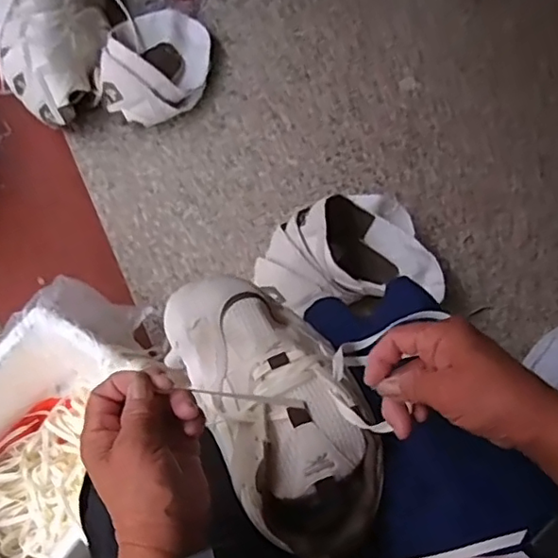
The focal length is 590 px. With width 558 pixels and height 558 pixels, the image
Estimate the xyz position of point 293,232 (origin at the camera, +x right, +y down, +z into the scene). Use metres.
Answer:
(0.021, -0.055, 0.926)

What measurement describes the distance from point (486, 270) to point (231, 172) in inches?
18.67

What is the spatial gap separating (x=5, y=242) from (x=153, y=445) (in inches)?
28.72

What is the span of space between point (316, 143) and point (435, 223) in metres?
0.263

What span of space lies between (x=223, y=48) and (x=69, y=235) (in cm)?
51.3

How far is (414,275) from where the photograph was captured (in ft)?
3.053

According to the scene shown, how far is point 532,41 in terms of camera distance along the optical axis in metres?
1.271

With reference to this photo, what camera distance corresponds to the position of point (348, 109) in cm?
119.5

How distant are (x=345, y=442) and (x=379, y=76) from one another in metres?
0.938

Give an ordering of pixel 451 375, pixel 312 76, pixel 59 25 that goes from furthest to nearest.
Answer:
1. pixel 312 76
2. pixel 59 25
3. pixel 451 375

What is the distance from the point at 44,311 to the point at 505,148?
84.3cm

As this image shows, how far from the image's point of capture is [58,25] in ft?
3.667

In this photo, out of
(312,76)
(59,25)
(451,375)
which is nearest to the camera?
(451,375)

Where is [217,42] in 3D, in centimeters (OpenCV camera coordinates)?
(-11.8, -42.3, 127.1)

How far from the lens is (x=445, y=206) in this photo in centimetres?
108.8

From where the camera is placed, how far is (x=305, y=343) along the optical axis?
490mm

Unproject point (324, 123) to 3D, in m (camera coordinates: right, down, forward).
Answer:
(0.082, -0.261, 1.178)

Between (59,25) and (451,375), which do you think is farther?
(59,25)

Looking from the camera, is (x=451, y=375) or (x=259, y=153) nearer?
(x=451, y=375)

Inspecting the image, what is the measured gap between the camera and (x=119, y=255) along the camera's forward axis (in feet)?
3.411

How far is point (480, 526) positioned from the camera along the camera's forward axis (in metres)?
0.384

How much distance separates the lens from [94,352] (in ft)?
2.503
